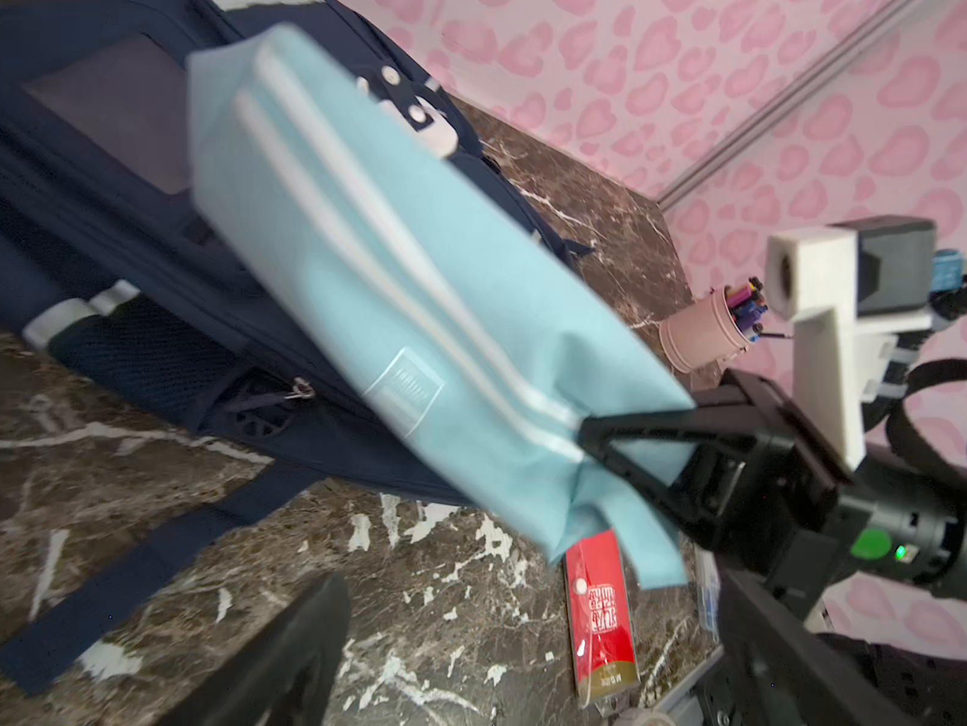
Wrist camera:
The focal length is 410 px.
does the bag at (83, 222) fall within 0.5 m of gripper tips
yep

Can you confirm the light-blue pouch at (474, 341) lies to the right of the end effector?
nope

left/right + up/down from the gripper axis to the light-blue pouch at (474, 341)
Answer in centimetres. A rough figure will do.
2 to the left, then 2 up

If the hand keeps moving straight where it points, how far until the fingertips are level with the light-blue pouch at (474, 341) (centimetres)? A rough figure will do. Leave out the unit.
9

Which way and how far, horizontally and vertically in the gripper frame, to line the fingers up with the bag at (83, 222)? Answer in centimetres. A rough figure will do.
22 to the left, then 6 up

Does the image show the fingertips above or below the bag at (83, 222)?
below

